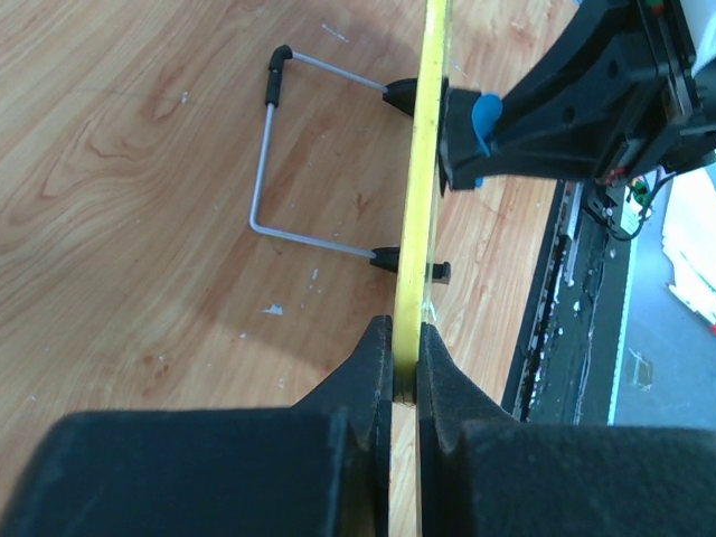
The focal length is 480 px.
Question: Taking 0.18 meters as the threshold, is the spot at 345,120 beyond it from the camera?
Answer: Yes.

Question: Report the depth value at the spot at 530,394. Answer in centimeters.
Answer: 45.4 centimeters.

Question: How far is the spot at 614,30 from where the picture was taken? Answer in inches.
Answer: 8.0 inches.

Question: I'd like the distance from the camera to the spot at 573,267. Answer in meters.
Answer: 0.530 meters.

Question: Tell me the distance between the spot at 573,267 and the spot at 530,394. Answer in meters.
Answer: 0.164 meters.

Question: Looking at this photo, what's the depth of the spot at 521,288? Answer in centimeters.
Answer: 47.7 centimeters.

